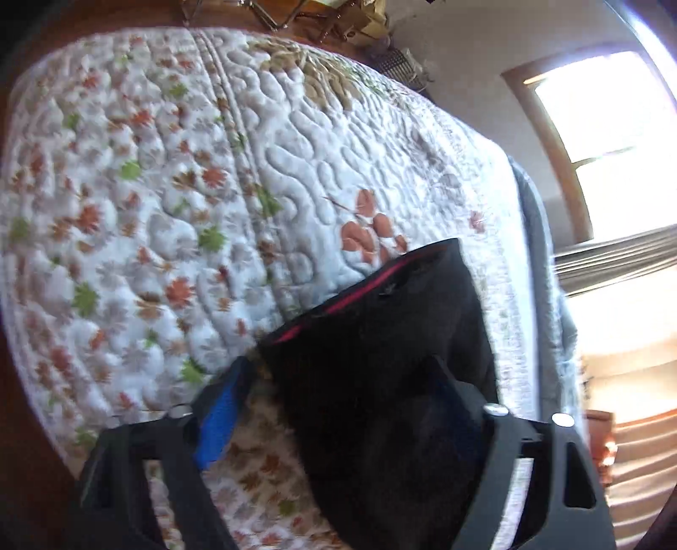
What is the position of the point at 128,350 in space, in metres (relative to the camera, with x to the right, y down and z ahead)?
(-0.085, 0.025, 0.078)

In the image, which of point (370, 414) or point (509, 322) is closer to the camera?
point (370, 414)

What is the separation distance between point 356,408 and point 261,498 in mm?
79

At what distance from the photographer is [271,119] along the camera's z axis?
0.450 feet

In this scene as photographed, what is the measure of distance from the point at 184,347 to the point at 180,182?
77mm

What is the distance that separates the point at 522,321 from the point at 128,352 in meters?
0.894

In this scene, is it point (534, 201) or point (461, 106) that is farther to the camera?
point (461, 106)

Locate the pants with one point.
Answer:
(380, 380)

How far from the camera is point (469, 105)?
4.586ft

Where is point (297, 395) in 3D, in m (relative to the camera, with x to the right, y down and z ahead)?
(-0.019, 0.050, 0.114)

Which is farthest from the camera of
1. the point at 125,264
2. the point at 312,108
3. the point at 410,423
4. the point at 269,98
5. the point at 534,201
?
the point at 534,201

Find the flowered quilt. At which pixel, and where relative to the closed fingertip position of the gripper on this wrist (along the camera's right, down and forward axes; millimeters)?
(169, 190), offset (-79, -81, -33)

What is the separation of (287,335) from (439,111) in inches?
24.87

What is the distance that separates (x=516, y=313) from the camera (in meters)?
0.607

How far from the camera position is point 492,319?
1.211 feet

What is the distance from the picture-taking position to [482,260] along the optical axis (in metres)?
0.377

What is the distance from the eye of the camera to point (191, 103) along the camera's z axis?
0.104m

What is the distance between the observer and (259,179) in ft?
0.424

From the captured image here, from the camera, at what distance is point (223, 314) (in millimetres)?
110
